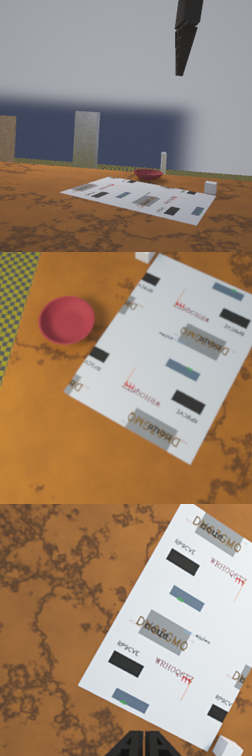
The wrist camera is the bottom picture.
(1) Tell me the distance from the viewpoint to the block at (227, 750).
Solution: That's 38.1 centimetres.
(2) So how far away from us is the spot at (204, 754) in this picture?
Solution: Around 40.5 centimetres.
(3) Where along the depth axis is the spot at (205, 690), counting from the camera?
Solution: Its depth is about 40.0 centimetres.
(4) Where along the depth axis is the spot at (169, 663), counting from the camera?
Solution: 39.3 centimetres or so.
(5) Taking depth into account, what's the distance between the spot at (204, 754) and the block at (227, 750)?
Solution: It's about 3.9 centimetres.
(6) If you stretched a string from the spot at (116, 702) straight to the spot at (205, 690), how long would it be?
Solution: Around 12.8 centimetres.
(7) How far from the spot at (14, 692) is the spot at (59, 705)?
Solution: About 6.0 centimetres apart.
